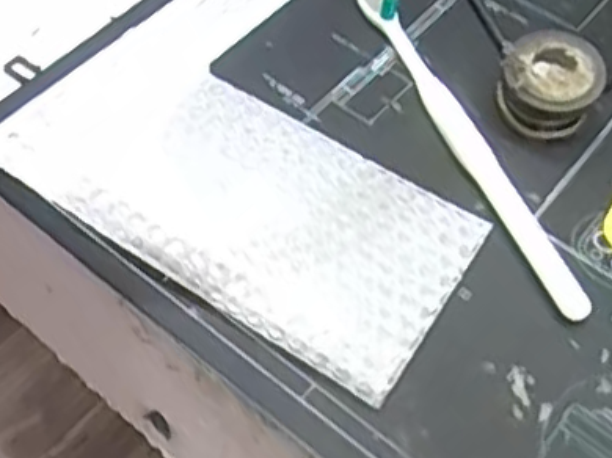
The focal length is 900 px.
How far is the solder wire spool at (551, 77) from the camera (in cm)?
36.8
